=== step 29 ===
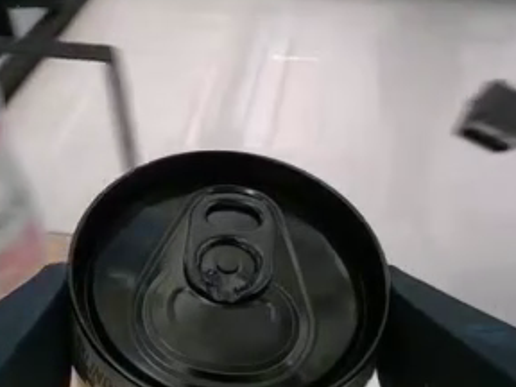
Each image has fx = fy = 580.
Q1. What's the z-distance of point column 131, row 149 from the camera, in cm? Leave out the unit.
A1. 45.9

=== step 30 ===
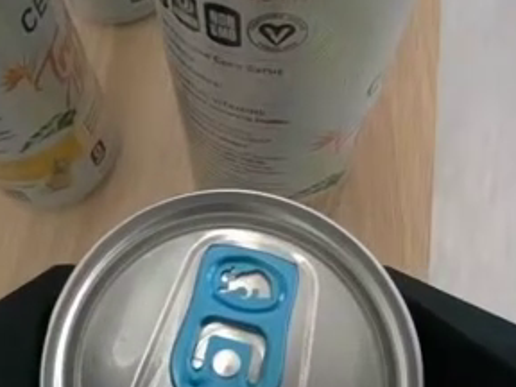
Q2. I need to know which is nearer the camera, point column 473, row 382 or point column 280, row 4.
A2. point column 473, row 382

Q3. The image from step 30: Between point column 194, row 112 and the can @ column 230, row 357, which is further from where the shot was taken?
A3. point column 194, row 112

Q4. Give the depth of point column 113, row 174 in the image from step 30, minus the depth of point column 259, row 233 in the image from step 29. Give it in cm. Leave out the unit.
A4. 13.4

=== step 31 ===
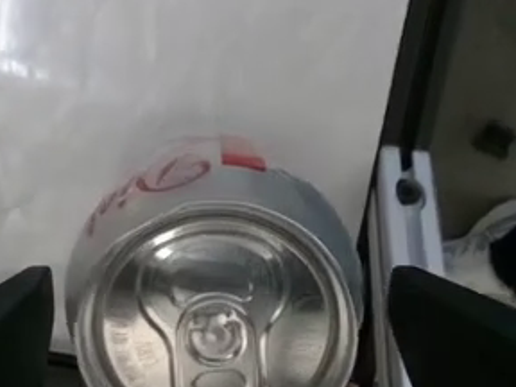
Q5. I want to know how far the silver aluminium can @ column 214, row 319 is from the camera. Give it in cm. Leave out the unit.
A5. 11.2

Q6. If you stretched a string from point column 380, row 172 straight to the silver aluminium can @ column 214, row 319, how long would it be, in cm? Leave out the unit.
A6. 13.1

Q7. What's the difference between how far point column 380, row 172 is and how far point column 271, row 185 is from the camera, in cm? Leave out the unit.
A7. 11.0

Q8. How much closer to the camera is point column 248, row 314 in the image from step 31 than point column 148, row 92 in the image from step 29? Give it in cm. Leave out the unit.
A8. 42.5

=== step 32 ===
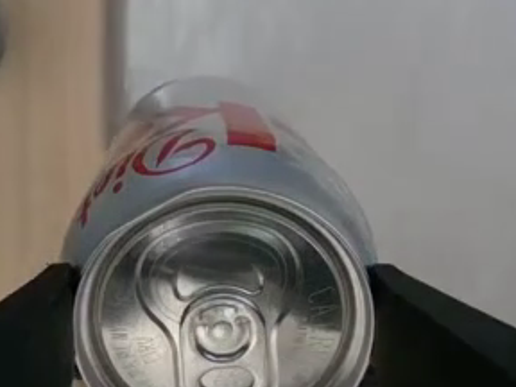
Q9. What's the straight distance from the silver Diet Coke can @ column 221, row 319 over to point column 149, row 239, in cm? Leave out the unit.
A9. 1.9

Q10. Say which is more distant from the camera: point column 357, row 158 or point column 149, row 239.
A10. point column 357, row 158

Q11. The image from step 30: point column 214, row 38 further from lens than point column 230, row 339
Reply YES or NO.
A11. YES.

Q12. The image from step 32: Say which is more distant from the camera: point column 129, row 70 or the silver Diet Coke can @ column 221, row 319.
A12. point column 129, row 70

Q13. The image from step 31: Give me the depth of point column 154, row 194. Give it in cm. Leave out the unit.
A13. 11.4

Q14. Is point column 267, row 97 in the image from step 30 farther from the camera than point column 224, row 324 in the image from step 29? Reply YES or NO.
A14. YES.

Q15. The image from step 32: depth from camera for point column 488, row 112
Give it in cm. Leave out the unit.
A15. 33.7

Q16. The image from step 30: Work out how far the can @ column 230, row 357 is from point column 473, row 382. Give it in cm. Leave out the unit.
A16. 3.1

